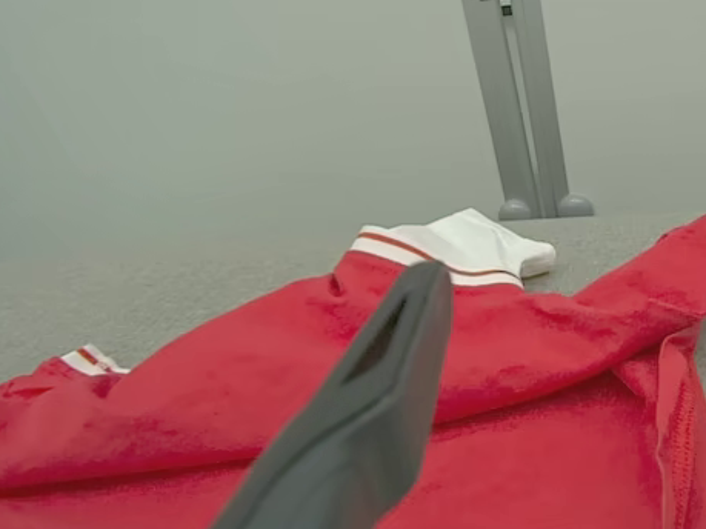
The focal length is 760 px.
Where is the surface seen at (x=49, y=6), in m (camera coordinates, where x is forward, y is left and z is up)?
(0.946, 0.328, 0.289)

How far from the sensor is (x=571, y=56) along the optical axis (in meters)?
0.744

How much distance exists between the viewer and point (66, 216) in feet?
3.616

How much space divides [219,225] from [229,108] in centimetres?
16.2

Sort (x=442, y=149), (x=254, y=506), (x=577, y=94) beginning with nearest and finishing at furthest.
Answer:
(x=254, y=506)
(x=577, y=94)
(x=442, y=149)

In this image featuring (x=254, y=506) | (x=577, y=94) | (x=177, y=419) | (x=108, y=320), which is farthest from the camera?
(x=577, y=94)

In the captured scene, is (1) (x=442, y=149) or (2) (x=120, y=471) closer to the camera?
(2) (x=120, y=471)

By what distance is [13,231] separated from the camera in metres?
1.151

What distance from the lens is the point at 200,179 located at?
3.263 ft

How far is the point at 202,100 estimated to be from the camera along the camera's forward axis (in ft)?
3.073

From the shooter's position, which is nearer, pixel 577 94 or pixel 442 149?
pixel 577 94

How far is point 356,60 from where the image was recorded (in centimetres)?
84.0

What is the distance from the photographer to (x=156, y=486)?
368 mm

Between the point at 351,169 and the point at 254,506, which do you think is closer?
the point at 254,506

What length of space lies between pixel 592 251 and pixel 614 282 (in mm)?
108

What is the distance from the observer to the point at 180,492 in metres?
0.358

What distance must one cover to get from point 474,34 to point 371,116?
0.155m

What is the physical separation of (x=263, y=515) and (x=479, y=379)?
0.848 ft

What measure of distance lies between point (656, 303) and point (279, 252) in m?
0.323

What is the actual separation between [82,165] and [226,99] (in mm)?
230

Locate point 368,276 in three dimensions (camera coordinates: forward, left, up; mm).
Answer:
(408, -9, -6)

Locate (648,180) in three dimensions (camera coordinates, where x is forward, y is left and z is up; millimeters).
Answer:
(779, -314, 89)

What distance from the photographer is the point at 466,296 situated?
1.252ft
